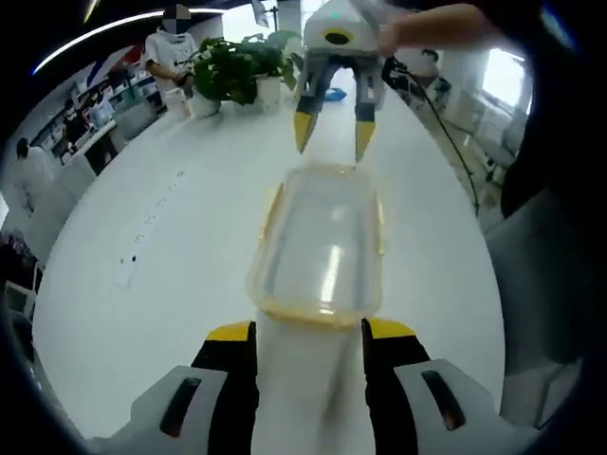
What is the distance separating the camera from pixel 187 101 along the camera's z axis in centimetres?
55.6

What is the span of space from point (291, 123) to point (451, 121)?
3582mm

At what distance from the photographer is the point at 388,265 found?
9.31 inches

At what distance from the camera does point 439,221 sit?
0.278m

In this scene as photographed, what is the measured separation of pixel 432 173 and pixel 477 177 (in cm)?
211.0

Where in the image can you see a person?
[173,52]

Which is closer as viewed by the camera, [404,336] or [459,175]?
[404,336]

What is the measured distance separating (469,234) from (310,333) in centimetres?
29.5

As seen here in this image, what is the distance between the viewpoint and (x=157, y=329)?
17.6 cm

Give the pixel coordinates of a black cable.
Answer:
(455, 142)

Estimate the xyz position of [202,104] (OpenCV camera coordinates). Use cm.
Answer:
(-38.3, -44.0, 54.5)

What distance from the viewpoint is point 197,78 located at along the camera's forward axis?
395mm

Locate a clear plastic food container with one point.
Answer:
[321, 248]

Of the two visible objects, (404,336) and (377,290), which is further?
(377,290)

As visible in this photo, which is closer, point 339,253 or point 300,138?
point 300,138

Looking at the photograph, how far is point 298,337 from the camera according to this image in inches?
7.33

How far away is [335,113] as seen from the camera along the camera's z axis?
0.530m

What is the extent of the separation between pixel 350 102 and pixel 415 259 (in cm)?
61.2

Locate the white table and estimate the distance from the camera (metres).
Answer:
(152, 237), 0.263 metres

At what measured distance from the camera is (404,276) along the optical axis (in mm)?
226

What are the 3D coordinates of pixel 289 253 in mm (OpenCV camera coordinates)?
(-25, 32, 249)
